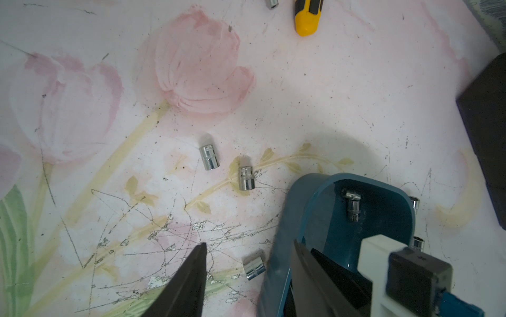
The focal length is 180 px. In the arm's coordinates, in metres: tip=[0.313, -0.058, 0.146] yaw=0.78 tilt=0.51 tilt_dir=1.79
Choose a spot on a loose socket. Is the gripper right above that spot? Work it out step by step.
Loose socket: pixel (255, 267)
Going straight down, the gripper lands at: (219, 193)
Offset right in the image ~ 0.043 m
Offset up in the image ~ -0.090 m
Image right, in the arm's axes = (cos(yaw), sin(yaw)) = (cos(0.78), sin(0.78)) = (0.711, 0.703)
Image up, in the arm's axes = (-sin(yaw), cos(yaw)) = (-0.703, 0.711)
Move = offset right * image right + offset up * image up = 0.043 * (0.711, 0.703) + (-0.090) * (-0.703, 0.711) = (0.094, -0.034) m
New position = tip + move = (0.313, -0.058) + (0.094, -0.034) = (0.407, -0.092) m
Length of the move = sqrt(0.094**2 + (-0.034)**2) = 0.100 m
Lined up (within 0.02 m)? 0.100 >= 0.02, so no
